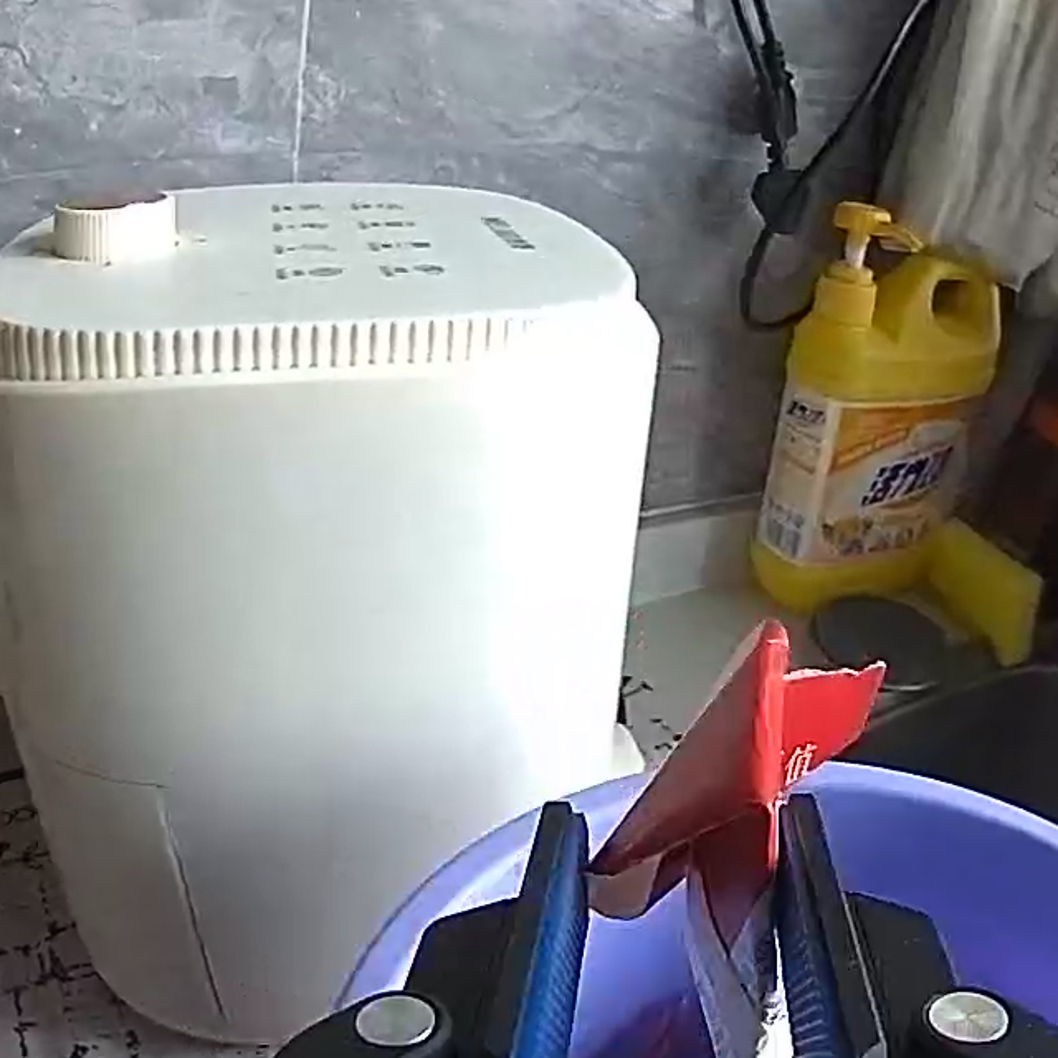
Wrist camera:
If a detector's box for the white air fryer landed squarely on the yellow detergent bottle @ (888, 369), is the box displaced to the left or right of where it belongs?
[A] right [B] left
[A] right
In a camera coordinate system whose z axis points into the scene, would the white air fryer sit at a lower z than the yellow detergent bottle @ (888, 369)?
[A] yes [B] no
[A] yes
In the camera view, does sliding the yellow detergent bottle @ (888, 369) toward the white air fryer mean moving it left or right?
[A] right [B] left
[B] left
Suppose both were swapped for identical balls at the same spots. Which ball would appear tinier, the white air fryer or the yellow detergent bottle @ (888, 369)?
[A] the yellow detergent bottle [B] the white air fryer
[A] the yellow detergent bottle
